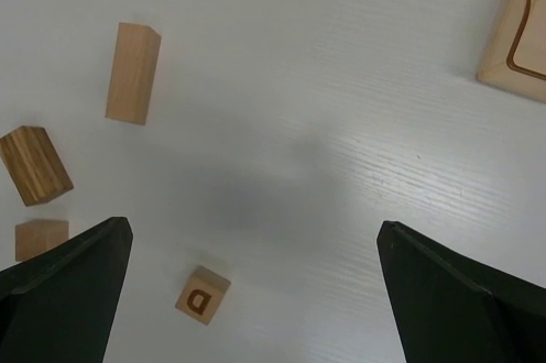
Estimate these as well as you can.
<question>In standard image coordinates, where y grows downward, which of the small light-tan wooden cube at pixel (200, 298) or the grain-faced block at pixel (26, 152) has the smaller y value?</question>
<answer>the grain-faced block</answer>
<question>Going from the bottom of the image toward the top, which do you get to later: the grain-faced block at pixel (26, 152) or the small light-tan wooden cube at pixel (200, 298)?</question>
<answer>the grain-faced block</answer>
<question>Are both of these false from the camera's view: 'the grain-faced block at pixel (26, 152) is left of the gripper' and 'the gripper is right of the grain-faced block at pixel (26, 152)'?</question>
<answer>no</answer>
